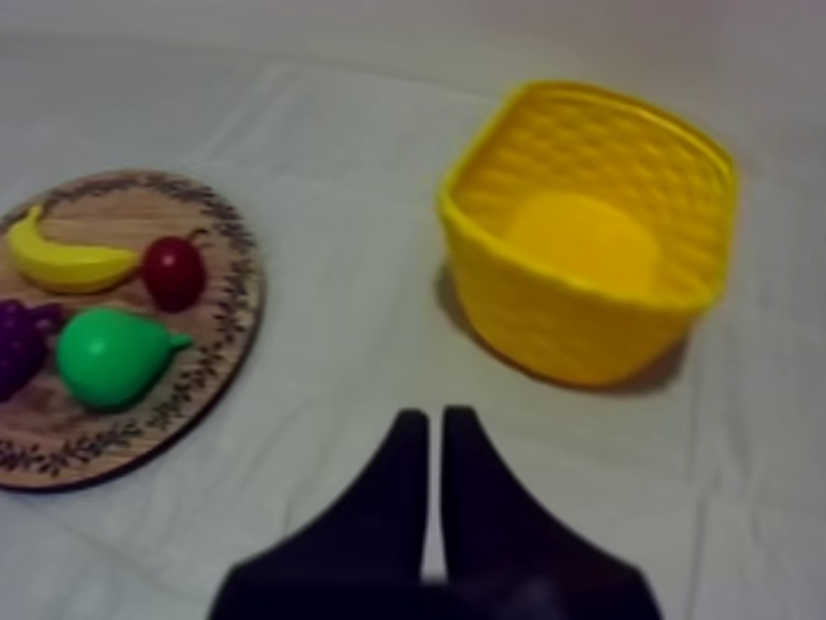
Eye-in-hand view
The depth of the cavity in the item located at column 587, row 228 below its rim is 10.5cm.
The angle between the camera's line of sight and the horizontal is 51°.
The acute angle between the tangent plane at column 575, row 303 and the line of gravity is 5°.
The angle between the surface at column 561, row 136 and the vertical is 4°.
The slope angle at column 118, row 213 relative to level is 10°.
